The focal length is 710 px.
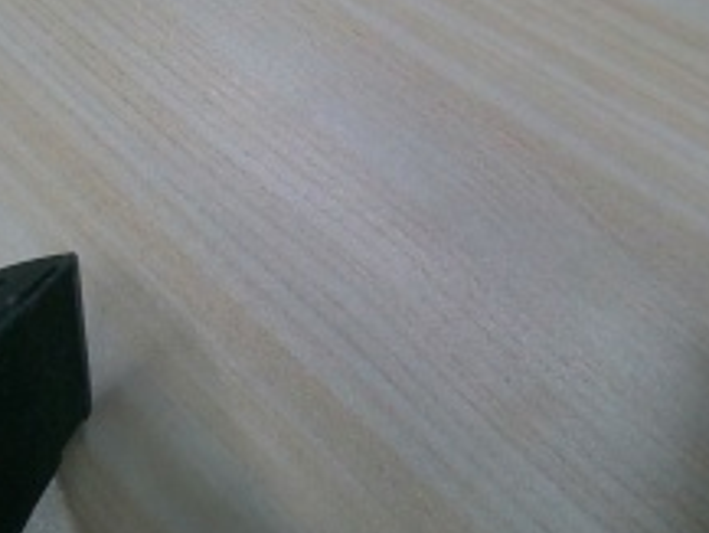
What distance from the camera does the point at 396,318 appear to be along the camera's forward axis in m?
0.105

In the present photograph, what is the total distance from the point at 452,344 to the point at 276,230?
0.032 meters

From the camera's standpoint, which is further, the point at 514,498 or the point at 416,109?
the point at 416,109

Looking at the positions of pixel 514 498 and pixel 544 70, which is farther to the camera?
pixel 544 70

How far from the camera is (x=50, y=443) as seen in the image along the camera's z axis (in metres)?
0.077

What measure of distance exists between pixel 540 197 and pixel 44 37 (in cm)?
9.2

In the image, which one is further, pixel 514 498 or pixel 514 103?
pixel 514 103

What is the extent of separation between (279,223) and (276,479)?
3.8cm

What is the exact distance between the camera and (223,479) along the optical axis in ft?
0.314

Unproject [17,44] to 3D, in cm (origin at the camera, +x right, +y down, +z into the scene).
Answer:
(-6.0, -4.0, 12.5)

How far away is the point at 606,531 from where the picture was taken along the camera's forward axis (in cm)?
9.3

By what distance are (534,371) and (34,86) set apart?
0.095m

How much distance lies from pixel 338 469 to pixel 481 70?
71 millimetres

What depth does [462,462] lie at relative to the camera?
0.317 ft

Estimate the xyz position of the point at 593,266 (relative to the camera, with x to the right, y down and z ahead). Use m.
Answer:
(0.036, 0.000, 0.108)

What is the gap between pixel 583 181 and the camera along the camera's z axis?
0.374 feet

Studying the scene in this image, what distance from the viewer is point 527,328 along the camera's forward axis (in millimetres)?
104

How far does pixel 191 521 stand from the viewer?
9.4 centimetres

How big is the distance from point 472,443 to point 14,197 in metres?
0.080

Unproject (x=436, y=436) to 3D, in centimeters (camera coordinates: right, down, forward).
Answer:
(1.1, 2.3, 9.8)

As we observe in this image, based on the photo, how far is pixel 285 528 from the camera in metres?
0.094
